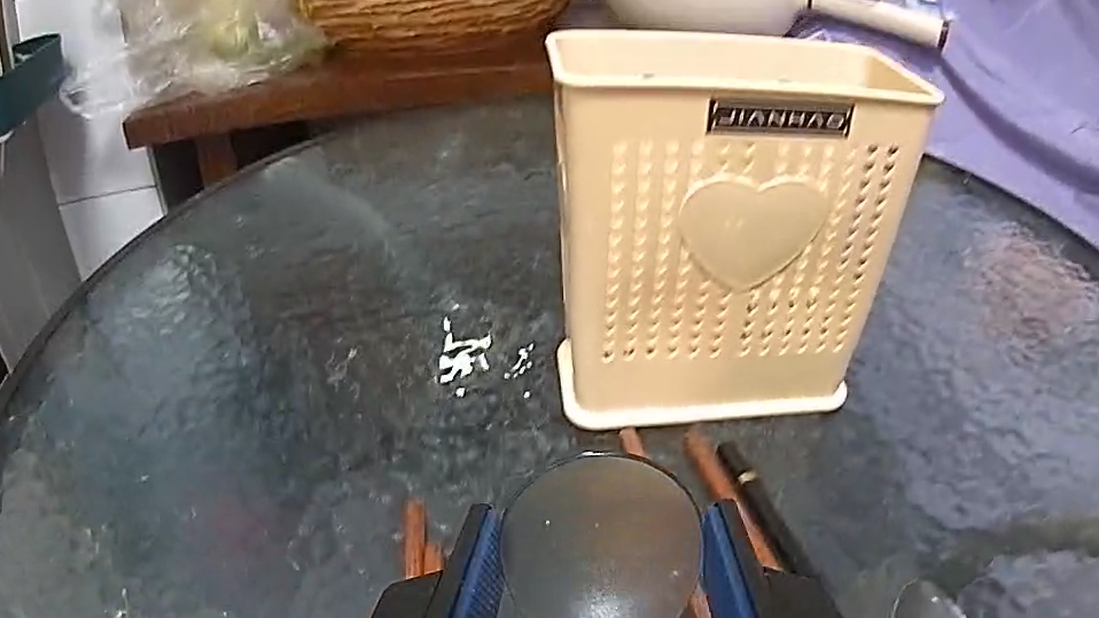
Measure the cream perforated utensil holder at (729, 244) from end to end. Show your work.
Real size ≈ 16.6 cm
Edges: (743, 37), (756, 415)
Size in the image = √((756 - 743)² + (415 - 37)²) = 378 px
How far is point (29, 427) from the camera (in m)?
0.278
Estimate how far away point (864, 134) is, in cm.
23.1
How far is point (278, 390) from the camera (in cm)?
31.6
